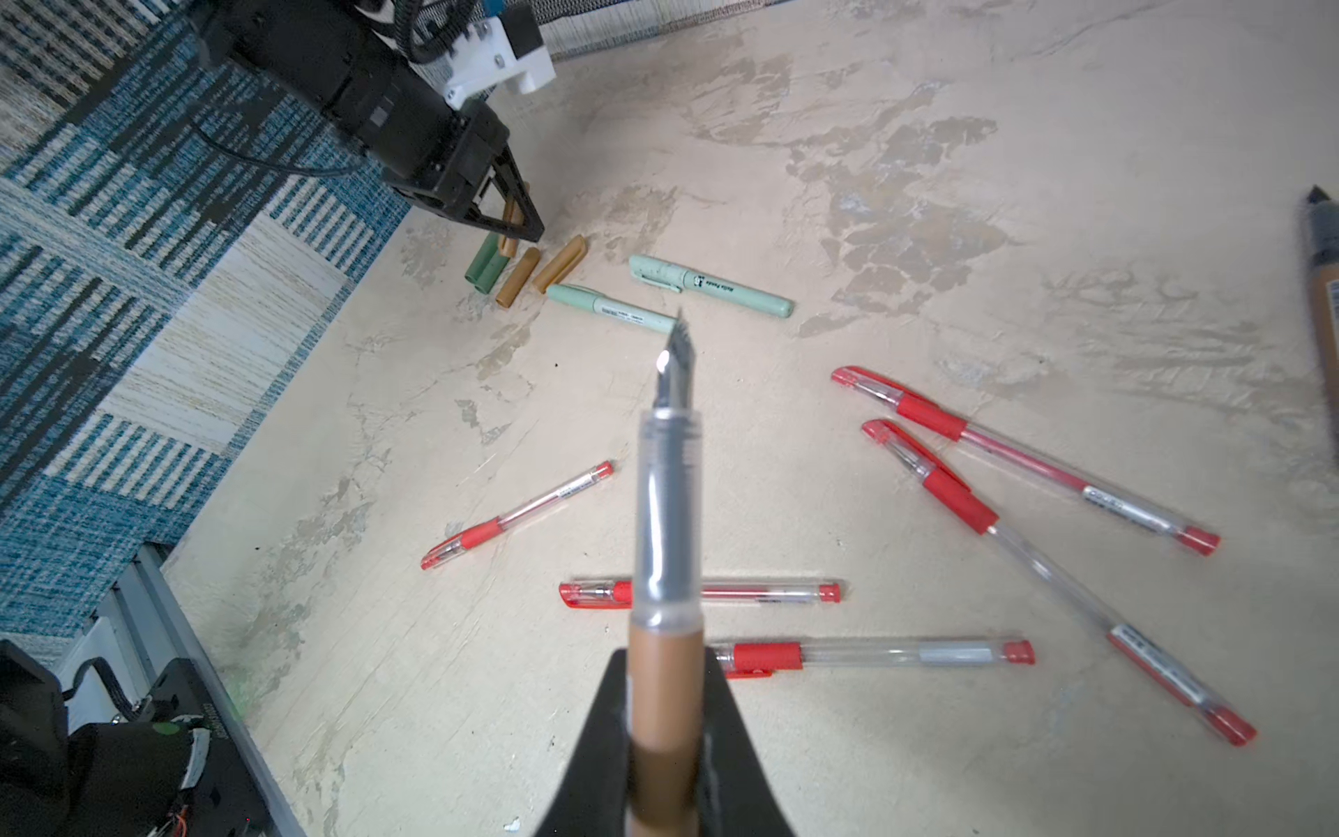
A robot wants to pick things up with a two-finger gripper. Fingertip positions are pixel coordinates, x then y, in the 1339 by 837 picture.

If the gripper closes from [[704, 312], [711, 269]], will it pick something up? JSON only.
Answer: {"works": true}

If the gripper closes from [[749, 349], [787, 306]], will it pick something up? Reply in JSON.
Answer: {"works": false, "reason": "off_balance"}

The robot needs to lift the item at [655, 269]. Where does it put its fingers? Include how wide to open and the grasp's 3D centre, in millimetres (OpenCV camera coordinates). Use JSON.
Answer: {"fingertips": [[690, 308], [715, 270]], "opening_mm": 32, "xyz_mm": [28, -80, 327]}

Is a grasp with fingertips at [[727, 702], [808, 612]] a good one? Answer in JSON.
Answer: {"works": false, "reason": "slips"}

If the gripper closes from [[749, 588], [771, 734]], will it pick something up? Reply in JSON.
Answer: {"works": true}

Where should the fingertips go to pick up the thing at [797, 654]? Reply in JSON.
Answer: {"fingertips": [[762, 614], [770, 706]]}

